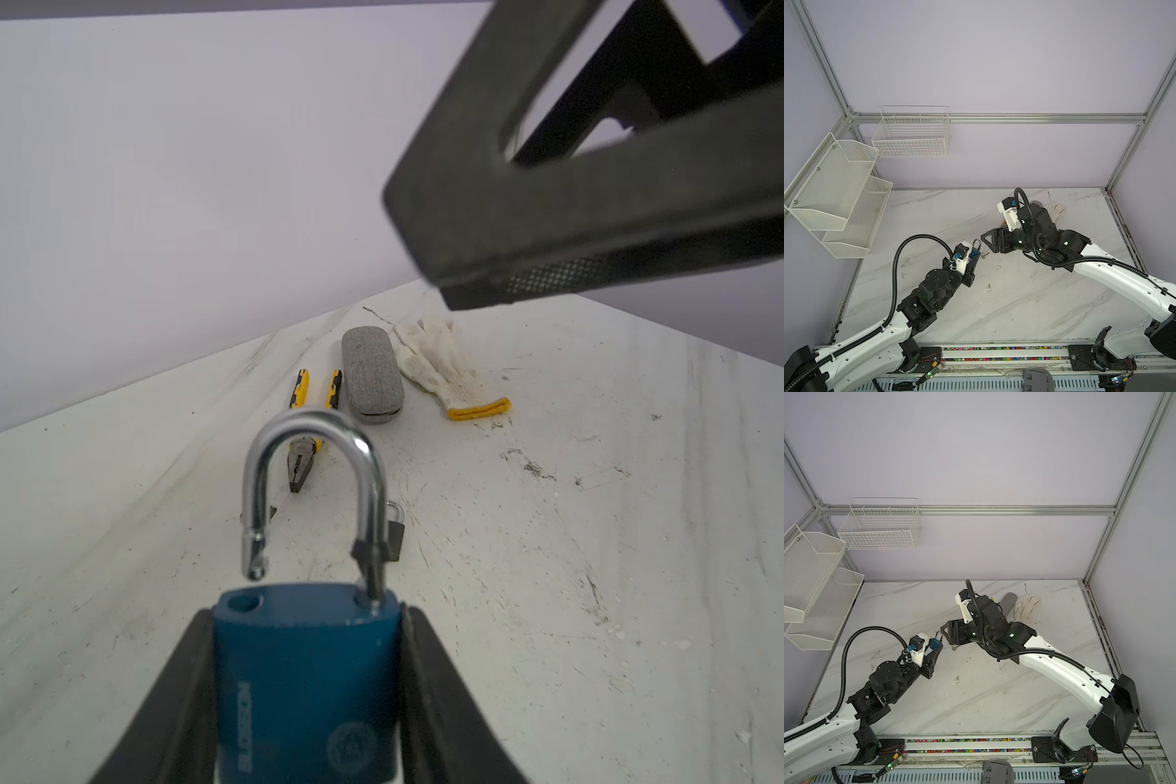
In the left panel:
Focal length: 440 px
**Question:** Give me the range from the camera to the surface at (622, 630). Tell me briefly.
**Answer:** The depth is 32.5 cm.

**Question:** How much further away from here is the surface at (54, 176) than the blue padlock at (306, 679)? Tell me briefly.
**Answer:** Roughly 31.8 cm farther from the camera.

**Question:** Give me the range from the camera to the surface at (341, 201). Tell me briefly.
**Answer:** Close to 63.8 cm.

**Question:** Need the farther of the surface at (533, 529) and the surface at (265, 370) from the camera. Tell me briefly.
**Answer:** That's the surface at (265, 370).

